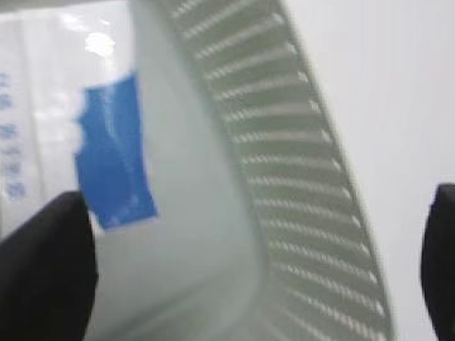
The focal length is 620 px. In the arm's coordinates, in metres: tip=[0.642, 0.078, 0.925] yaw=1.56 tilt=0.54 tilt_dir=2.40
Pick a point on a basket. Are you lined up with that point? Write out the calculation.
Basket: at (240, 323)
Going straight down, the gripper lands at: (121, 159)
Error right in the picture ≈ 0.052 m
Error up in the picture ≈ -0.076 m
Picture right, in the arm's axes = (cos(yaw), sin(yaw)) = (cos(1.56), sin(1.56)) = (0.011, 1.000)
Picture up, in the arm's axes = (-sin(yaw), cos(yaw)) = (-1.000, 0.011)
Move = error right · picture right + error up · picture up = 0.052 · (0.011, 1.000) + (-0.076) · (-1.000, 0.011) = (0.077, 0.051) m
New position = tip + move = (0.642, 0.078) + (0.077, 0.051) = (0.719, 0.129) m
Distance to move = √(0.077² + 0.051²) = 0.092 m
Lined up (within 0.02 m)? 0.092 ≥ 0.02, so no
